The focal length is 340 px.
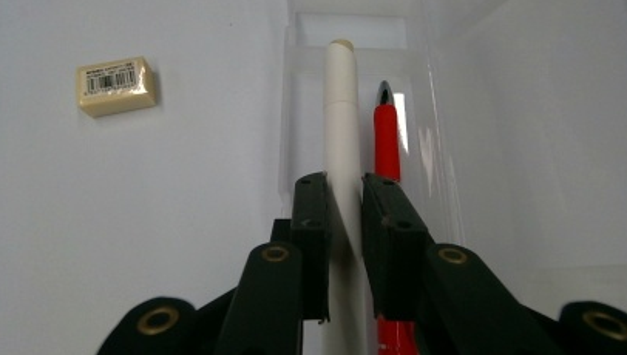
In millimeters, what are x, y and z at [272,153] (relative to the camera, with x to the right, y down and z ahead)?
(-20, -12, 166)

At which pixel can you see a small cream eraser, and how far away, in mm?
(115, 85), 159 mm

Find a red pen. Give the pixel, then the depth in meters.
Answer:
[385, 142], 0.159 meters

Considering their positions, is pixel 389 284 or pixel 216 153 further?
pixel 216 153

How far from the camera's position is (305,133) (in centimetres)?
17.0

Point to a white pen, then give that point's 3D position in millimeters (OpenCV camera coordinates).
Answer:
[340, 113], at (9, -21, 110)

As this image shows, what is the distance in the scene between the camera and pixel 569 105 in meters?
0.18

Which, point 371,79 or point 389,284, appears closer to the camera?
point 389,284

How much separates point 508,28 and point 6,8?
28.8 centimetres

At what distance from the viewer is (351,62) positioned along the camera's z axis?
0.12m

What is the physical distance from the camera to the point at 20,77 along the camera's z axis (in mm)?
172

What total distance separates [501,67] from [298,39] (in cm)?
11.5

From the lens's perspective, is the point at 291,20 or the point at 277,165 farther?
the point at 291,20

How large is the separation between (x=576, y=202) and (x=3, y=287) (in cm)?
26.5

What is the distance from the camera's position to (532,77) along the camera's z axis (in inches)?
7.38

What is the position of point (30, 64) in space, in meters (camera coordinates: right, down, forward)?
(-0.151, -0.060, 0.175)

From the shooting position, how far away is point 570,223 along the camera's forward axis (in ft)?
0.53

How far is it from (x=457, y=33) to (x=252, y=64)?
120 mm

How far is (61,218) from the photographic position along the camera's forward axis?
0.496 feet

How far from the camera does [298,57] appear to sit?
0.18m
